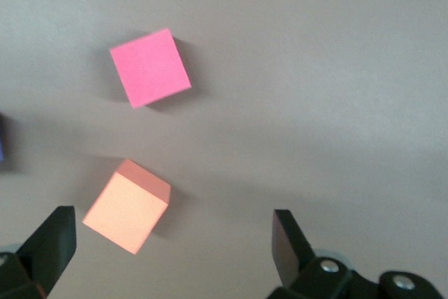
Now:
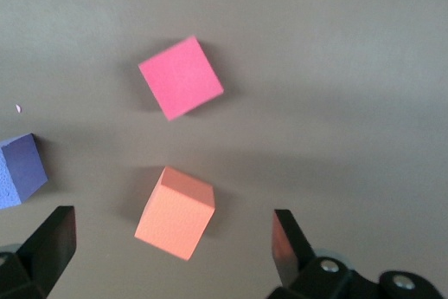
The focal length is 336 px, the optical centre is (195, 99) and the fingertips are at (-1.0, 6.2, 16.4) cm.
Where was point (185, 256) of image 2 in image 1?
[132, 250]
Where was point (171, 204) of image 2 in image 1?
[125, 196]
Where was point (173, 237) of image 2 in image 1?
[122, 229]
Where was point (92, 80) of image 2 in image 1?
[63, 62]
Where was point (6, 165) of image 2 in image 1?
out of view
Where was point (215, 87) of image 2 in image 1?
[183, 82]
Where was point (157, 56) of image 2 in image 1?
[130, 44]
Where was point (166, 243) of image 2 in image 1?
[114, 234]
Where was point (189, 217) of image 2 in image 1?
[142, 212]
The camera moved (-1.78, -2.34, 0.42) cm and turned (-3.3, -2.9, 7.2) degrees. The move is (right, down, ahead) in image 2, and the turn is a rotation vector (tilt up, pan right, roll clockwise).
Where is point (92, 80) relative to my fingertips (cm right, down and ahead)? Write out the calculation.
In image 1: (63, 62)
Lens distortion: small
Corrected for the turn = (63, 62) rotated by (3.3, 2.9, -7.2) degrees = (77, 59)
Parallax in y = 59 - 80 = -21 px
Pixels from centre = 59 - 99 = -40 px
Depth = (focal length * move down - pixels from centre * move ahead) / parallax = (336 * (-2.34) - (-40) * 0.42) / (-21) = (-786.24 - (-16.8)) / (-21) = -769.44 / (-21) = 36.6 cm
Right of the camera = (x - centre x) * depth / focal length = (92 - 195) * 36.6 / 336 = -11.2 cm
Down from the camera = (y - centre y) * depth / focal length = (80 - 99) * 36.6 / 336 = -2.1 cm
From the fingertips = (right, down, depth) - fingertips = (-11.2, -2.1, 36.6) - (-1.0, 6.2, 16.4) = (-10.2, -8.3, 20.2) cm
If I closed now, would that point be between the fingertips? no
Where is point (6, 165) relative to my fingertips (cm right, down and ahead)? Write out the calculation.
In image 1: out of view, so can't triangulate
Estimated depth ≈ 32.0 cm
Right of the camera ≈ -18.2 cm
Down from the camera ≈ 6.3 cm
From the fingertips = (right, down, depth) - fingertips = (-18.2, 6.3, 32.0) - (-1.0, 6.2, 16.4) = (-17.2, 0.1, 15.6) cm
If I closed now, would that point be between the fingertips? no
